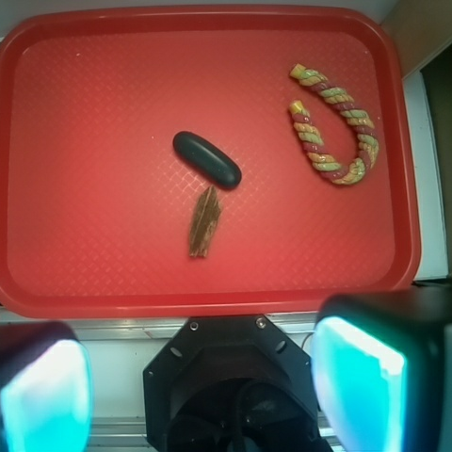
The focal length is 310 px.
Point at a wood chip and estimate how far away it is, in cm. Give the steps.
Pixel: (205, 220)
Edge pixels: (196, 257), (213, 186)
Size in the image = √((213 − 196)² + (257 − 186)²) = 73 px
Physical size ≈ 6.8 cm
Distance = focal length × physical size / size in the image = 310 × 6.8 / 73 = 28.9 cm
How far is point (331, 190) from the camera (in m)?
0.303
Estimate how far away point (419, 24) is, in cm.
26.9
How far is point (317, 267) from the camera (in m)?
0.295
